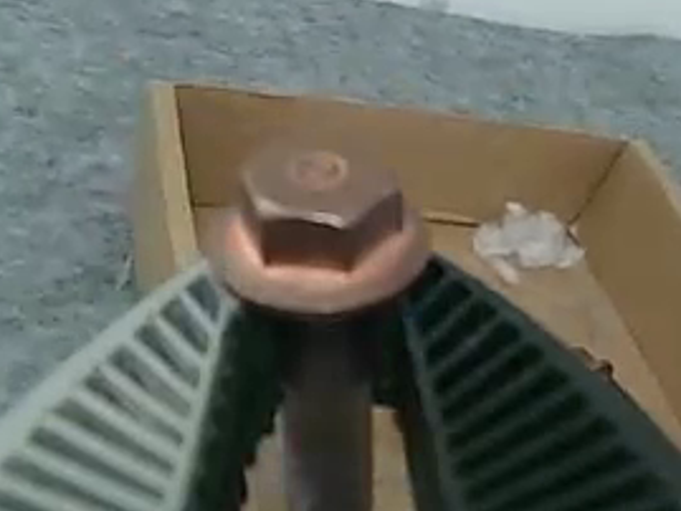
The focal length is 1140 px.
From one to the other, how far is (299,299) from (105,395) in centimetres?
1.9

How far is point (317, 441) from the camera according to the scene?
0.125 meters

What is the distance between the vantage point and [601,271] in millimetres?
314

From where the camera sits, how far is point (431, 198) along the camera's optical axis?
0.310 m

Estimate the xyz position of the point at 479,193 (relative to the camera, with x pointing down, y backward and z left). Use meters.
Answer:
(-0.017, -0.313, -0.038)

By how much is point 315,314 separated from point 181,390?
14mm

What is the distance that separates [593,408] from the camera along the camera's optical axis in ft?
0.295

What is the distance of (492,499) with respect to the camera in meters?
0.088

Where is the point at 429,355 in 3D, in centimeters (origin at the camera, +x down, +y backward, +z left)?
(0.9, -10.0, -0.8)

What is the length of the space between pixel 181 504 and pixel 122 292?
7.10 inches

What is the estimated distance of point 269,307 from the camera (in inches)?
4.11

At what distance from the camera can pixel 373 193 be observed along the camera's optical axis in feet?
0.346

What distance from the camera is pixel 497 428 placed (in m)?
0.093

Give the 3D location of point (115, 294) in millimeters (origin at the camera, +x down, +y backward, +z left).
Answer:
(8, -263, 50)

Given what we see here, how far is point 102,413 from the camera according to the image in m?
0.095
